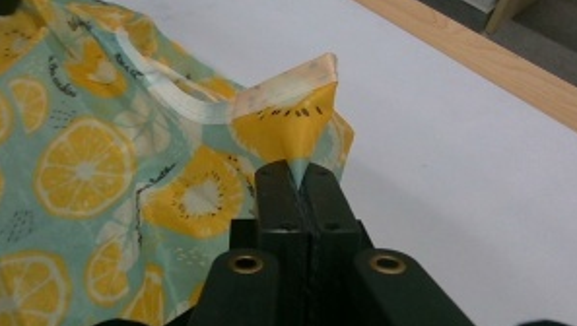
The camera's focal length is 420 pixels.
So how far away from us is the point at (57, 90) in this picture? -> 24.9 centimetres
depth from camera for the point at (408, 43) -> 38.8 centimetres
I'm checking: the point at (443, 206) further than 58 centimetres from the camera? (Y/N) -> N
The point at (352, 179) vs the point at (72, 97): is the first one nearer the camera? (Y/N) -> N
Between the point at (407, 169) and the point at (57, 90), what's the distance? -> 23.7 centimetres
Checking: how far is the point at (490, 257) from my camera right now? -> 26.8 centimetres
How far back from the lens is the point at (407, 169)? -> 30.4 centimetres
